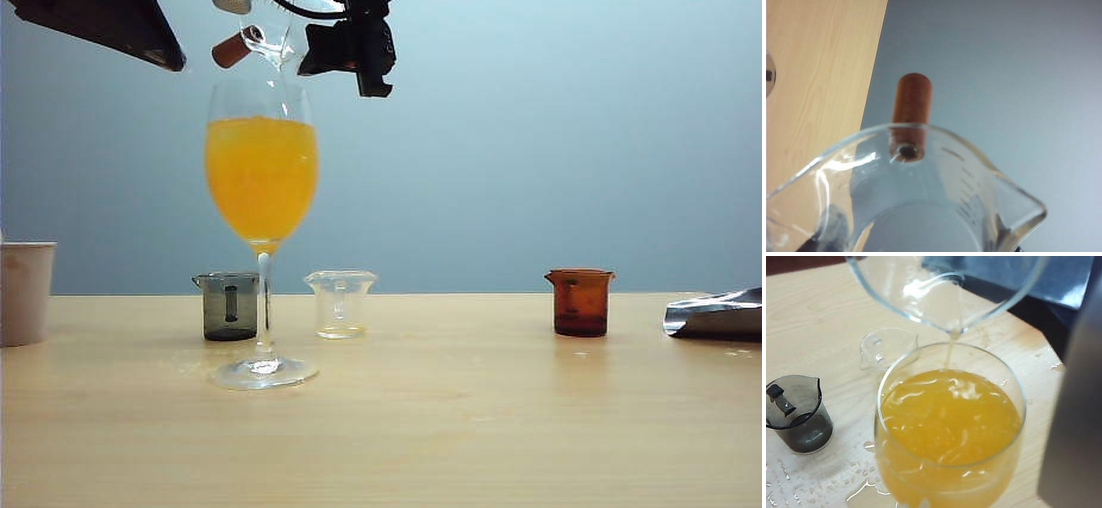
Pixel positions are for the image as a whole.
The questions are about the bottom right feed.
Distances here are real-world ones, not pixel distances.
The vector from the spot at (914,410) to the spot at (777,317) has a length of 37.0 centimetres.
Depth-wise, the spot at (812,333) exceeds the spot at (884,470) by 27.5 centimetres.
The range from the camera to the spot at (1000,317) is 45.7 centimetres.
